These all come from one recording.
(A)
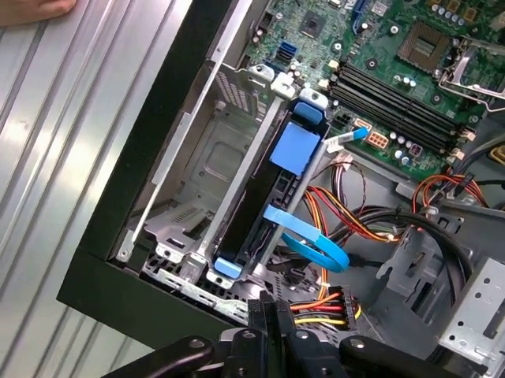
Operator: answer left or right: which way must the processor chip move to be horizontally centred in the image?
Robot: left
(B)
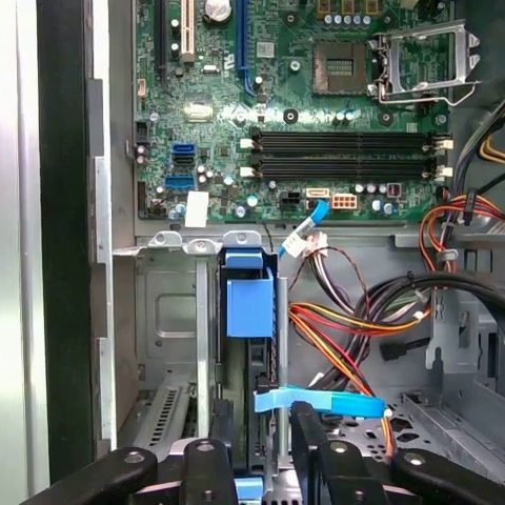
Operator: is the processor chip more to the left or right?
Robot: right
